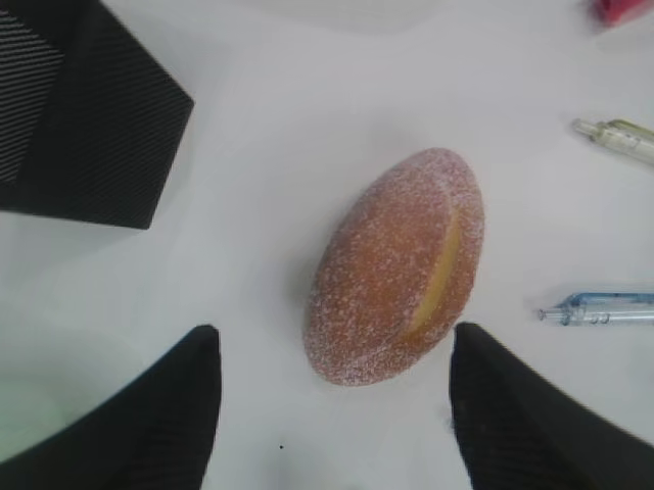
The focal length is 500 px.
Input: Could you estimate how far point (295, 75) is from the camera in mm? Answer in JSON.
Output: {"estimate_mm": 257}
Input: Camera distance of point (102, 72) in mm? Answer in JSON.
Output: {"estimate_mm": 168}
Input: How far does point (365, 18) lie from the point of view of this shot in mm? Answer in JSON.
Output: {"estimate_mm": 257}
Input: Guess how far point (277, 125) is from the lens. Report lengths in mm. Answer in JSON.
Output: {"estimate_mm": 256}
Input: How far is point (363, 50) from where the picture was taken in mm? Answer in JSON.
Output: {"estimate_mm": 257}
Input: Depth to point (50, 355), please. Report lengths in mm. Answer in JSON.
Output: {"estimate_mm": 254}
